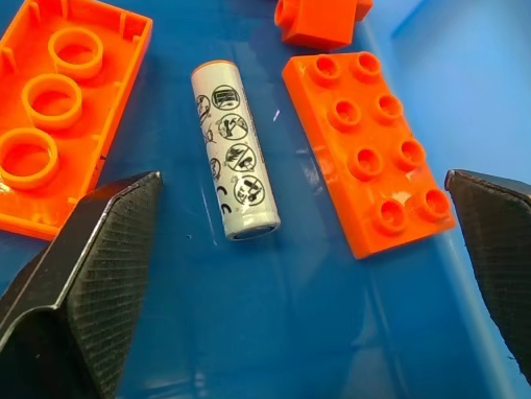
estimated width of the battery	0.5 in
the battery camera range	3.9 in
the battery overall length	1.9 in
